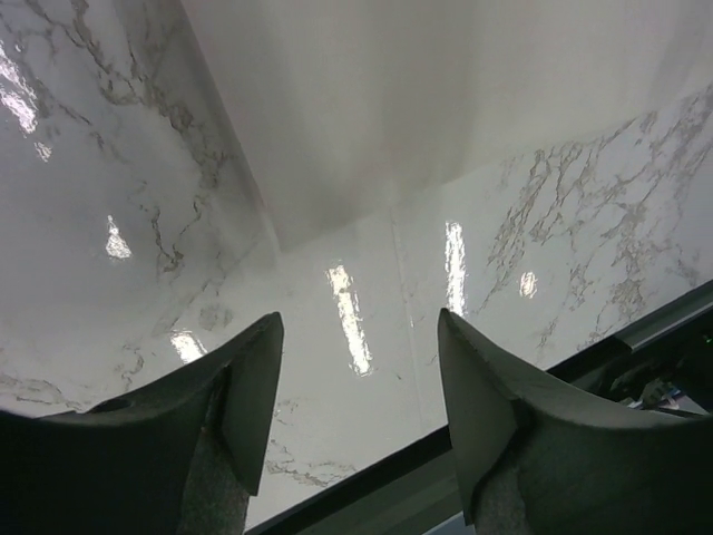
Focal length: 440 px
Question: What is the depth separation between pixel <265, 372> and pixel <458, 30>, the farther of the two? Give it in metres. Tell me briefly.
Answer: About 0.02 m further away.

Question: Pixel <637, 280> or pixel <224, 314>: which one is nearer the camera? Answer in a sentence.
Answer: Pixel <224, 314> is in front.

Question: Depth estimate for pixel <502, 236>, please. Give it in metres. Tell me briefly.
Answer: Estimated at 0.21 m.

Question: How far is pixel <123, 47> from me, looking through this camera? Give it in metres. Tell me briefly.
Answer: 0.11 m.

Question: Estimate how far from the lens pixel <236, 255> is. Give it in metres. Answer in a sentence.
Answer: Pixel <236, 255> sits about 0.16 m away.

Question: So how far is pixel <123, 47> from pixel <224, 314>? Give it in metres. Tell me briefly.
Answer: Around 0.10 m, point to point.

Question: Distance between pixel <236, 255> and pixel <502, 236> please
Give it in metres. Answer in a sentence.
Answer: My estimate is 0.13 m.

